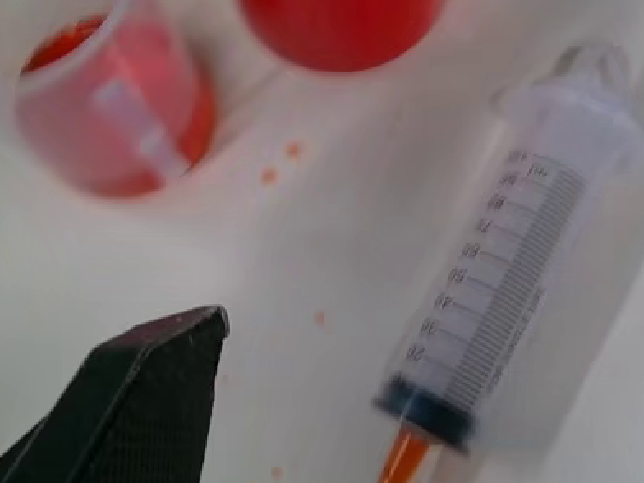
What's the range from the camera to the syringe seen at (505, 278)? Approx. 21 cm.
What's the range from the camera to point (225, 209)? Approx. 26 cm.
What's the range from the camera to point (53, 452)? Approx. 6 cm.
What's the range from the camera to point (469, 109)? Approx. 26 cm.
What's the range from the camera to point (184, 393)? Approx. 9 cm.
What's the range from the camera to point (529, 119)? Approx. 25 cm.
